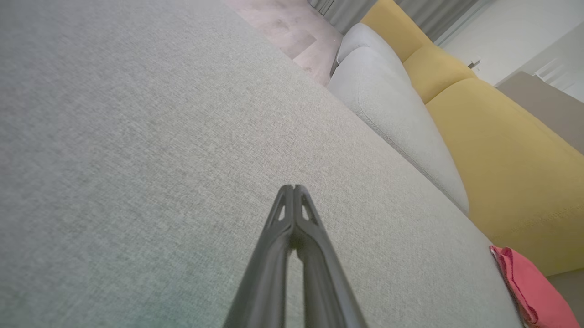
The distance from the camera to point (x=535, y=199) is 628 mm.
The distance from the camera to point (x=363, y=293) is 178 mm.
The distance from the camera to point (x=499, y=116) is 932 mm.
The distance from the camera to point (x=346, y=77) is 885 mm.
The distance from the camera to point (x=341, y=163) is 257 mm.
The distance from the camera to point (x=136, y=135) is 141 mm.
